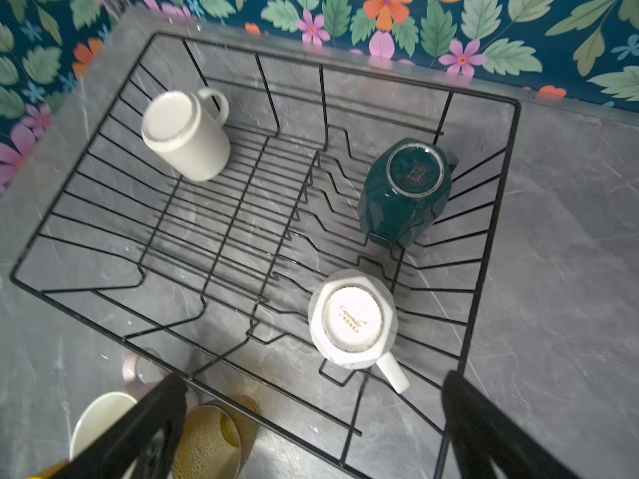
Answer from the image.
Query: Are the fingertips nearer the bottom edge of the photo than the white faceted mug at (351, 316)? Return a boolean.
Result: True
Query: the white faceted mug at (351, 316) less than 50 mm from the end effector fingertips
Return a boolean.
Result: False
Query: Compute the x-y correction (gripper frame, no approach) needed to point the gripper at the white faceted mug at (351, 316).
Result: 34 mm right, 56 mm down
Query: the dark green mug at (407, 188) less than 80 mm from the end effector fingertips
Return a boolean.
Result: False
